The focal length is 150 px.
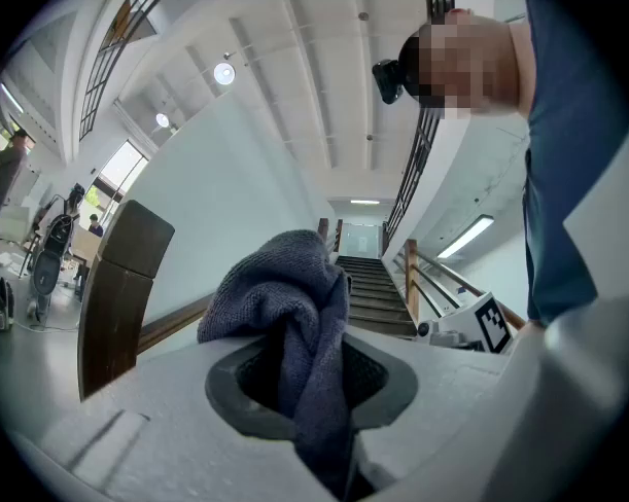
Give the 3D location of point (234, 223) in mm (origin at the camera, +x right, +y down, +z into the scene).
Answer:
(-430, -146, 772)

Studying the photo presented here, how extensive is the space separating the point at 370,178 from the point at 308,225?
4.778 m

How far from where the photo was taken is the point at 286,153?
1.232 meters

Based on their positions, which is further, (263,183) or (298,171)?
(298,171)

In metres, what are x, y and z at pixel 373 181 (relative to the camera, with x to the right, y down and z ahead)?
(2.230, -2.646, 5.413)

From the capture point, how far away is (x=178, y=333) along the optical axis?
0.476 m

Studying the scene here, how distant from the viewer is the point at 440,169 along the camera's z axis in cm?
117.6

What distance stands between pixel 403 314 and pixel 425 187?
1.552 metres

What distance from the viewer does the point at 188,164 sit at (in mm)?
465

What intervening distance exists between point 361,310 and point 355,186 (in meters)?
5.016

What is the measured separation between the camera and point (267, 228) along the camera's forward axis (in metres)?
1.092

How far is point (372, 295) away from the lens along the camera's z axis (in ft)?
7.010

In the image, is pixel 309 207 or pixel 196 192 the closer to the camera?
pixel 196 192

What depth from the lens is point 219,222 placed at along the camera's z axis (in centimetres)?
67.5

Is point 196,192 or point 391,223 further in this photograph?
point 391,223

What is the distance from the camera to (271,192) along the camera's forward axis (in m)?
1.083

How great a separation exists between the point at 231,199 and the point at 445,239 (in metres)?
3.156
